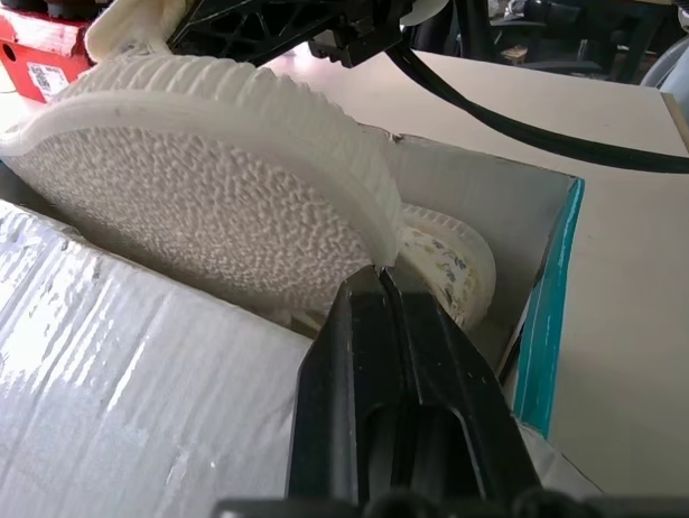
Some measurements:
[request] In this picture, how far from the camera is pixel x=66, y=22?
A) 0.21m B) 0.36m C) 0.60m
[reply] B) 0.36m
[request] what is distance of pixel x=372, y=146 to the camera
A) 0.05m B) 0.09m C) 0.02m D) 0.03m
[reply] B) 0.09m
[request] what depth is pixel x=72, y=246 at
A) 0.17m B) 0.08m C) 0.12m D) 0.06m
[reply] C) 0.12m
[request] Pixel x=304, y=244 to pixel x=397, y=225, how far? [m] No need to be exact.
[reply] 0.02m
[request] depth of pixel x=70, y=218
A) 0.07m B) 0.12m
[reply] B) 0.12m
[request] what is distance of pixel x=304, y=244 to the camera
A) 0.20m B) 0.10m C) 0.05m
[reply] B) 0.10m
